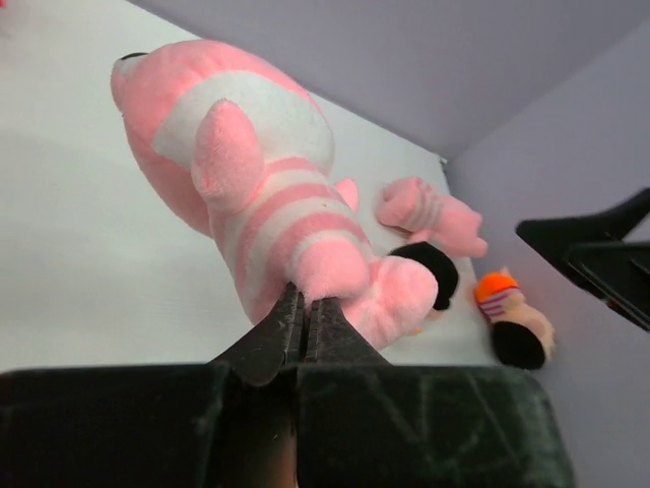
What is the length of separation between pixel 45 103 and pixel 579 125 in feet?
2.651

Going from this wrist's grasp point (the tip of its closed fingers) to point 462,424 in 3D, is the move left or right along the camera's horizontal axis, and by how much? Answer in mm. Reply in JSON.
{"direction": "right", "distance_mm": 16}

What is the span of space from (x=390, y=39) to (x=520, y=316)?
0.493 m

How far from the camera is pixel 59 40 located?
442mm

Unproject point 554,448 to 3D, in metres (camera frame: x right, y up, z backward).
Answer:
(0.017, -0.015, -0.030)

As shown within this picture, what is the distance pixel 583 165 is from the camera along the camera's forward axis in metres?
0.692

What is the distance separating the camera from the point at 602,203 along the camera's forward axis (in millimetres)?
657

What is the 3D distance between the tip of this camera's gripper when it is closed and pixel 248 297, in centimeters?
2.4

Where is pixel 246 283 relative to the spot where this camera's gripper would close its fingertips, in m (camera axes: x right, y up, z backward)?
(-0.025, 0.004, 0.000)

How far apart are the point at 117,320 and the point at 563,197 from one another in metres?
0.726

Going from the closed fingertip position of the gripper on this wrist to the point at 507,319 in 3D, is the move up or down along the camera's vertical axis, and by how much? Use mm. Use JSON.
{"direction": "down", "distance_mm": 100}

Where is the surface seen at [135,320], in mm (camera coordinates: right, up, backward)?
(-176, -65, -362)

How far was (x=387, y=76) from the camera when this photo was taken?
0.695 m

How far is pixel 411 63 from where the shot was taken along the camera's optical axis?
67.5cm

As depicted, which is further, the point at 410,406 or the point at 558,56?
the point at 558,56

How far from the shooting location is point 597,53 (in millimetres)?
697

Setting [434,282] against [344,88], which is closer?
[434,282]

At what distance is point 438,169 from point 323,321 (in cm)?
82.7

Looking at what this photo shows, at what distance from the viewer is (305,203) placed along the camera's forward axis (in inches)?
5.90

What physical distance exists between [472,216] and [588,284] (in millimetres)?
377

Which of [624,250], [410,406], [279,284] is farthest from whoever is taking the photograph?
[624,250]

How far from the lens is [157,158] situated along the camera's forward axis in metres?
0.168

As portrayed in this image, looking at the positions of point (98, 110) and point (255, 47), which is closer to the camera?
point (98, 110)

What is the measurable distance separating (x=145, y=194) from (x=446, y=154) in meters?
0.690

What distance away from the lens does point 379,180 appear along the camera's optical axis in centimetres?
70.9

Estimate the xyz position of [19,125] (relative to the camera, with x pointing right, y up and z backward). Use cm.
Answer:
(-29.4, 11.9, -37.6)

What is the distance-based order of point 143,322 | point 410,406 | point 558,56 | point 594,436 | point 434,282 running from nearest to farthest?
point 410,406
point 434,282
point 143,322
point 594,436
point 558,56
